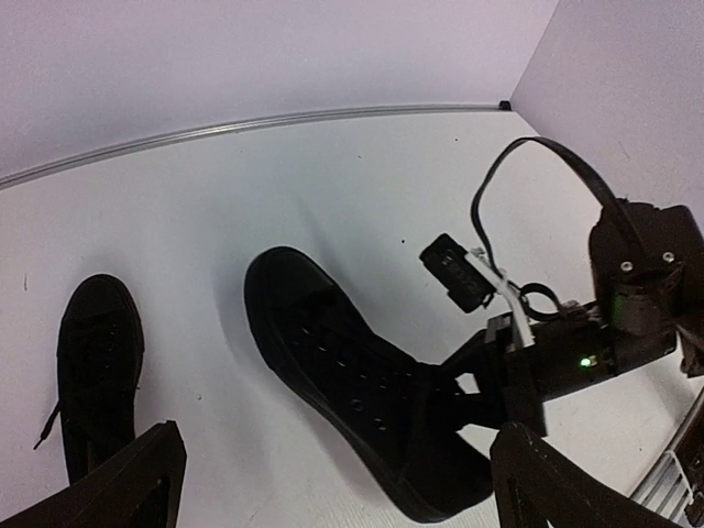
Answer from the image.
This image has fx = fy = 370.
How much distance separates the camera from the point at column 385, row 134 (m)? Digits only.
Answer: 0.600
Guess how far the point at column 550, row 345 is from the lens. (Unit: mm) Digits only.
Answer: 213
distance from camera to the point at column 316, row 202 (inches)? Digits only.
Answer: 19.0
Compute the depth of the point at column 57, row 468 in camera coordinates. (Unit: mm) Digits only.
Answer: 238
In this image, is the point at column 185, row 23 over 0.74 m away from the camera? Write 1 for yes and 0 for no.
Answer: 0
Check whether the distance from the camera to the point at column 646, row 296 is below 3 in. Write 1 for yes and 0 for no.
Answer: 0
